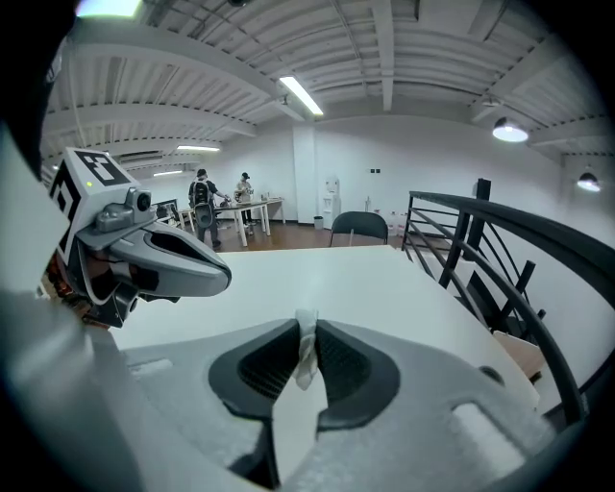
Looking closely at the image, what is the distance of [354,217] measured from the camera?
115.4 cm

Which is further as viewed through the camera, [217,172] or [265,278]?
[217,172]

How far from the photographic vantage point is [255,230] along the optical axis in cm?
381.0

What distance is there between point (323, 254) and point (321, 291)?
19.6cm

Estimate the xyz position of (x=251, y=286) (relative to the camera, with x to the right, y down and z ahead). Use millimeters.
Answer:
(-137, 86, 340)

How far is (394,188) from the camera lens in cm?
280.2

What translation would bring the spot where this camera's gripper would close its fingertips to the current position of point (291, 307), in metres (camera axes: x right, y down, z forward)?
(-0.024, 0.056, 0.167)

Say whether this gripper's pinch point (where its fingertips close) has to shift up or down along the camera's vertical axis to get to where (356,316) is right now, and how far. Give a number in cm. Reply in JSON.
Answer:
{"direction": "down", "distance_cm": 6.3}

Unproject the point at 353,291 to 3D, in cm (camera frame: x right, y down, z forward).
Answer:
(10.1, 8.8, 30.8)

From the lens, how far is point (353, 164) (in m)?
2.964

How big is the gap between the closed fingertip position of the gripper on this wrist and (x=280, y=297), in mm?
209

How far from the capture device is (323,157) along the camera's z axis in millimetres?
3133

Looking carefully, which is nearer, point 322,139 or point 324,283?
point 324,283

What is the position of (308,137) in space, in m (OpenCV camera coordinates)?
(0.038, -2.713, 2.946)

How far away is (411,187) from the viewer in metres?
2.613

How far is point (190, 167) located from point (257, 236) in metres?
5.563

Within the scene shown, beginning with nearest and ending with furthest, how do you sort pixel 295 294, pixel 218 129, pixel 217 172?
pixel 295 294
pixel 218 129
pixel 217 172

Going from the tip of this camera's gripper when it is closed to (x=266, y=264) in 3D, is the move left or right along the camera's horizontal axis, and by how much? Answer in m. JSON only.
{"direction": "left", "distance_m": 0.119}

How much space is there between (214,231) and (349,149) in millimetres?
3495

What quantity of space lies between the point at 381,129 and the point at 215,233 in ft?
13.945

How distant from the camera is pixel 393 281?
32.8cm

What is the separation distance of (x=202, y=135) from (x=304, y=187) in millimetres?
3596

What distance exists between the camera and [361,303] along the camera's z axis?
0.272 metres

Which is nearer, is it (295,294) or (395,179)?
(295,294)

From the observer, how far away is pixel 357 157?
2.856 meters

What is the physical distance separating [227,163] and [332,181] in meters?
3.748

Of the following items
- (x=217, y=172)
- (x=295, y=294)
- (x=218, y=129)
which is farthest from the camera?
(x=217, y=172)
